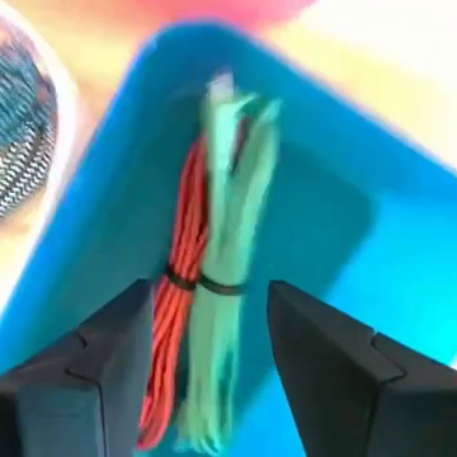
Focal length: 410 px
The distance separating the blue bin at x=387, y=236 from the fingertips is 11 centimeters.
